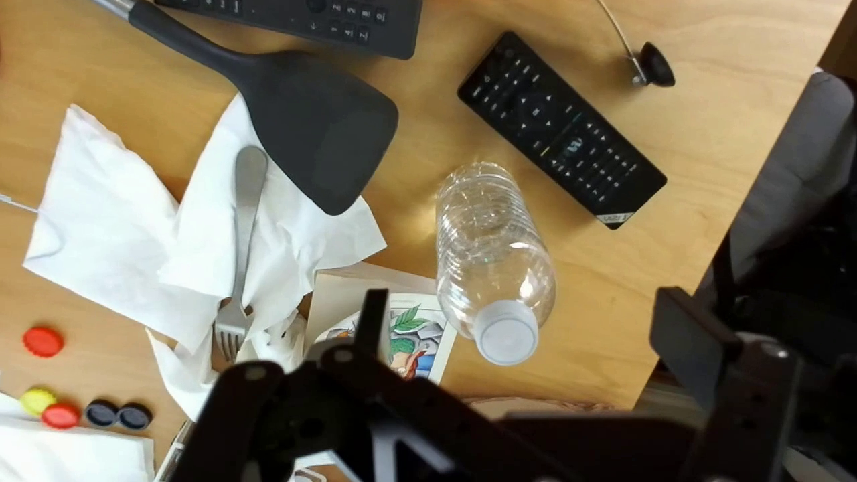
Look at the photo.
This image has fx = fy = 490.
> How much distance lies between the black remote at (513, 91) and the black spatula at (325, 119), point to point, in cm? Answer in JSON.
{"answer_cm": 12.9}
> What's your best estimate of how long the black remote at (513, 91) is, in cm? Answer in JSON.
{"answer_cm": 15.8}
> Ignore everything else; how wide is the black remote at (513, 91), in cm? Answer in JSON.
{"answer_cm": 5.3}
